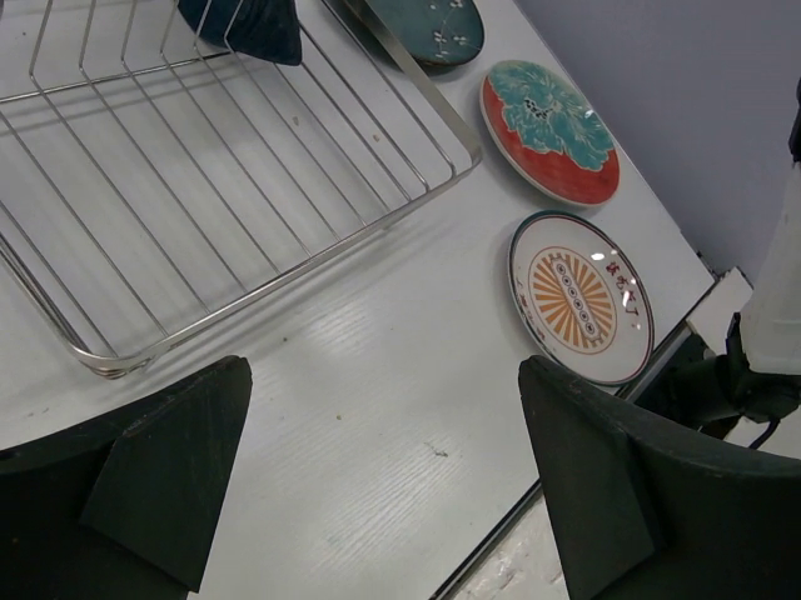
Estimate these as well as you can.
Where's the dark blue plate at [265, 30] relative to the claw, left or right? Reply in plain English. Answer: That's left.
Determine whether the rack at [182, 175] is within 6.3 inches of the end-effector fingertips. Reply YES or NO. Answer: NO
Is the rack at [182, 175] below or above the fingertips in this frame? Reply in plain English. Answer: In the frame, the rack at [182, 175] is above the fingertips.
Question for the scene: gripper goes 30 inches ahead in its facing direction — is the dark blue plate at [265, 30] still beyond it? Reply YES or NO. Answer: NO
